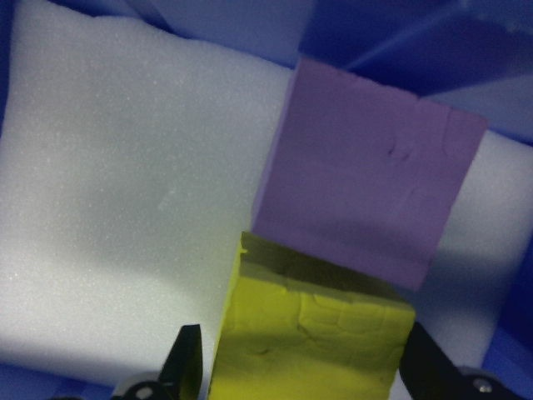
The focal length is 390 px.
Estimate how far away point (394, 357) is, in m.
0.132
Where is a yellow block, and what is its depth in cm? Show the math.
Pixel: (312, 351)
Endpoints: (225, 315), (401, 353)
Size in the image = √((401 - 225)² + (353 - 315)²) = 180 px
Actual size ≈ 6.2 cm
Distance from the camera = focal length · actual size / size in the image = 390 · 6.2 / 180 = 13.4 cm
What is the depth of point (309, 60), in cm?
11.3
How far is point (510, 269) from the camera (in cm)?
19.1
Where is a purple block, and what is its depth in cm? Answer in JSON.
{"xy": [371, 175], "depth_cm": 11.9}
